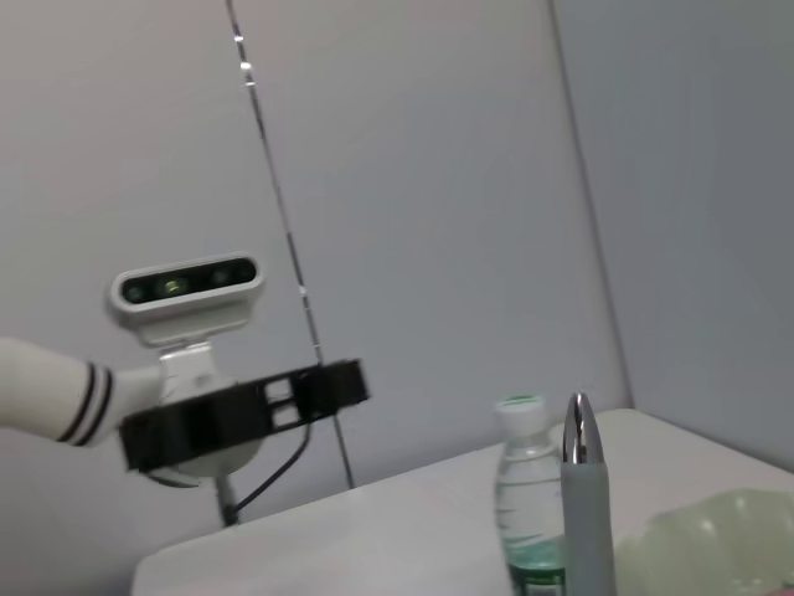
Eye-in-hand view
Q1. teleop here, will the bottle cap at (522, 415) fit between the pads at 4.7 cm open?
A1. Yes

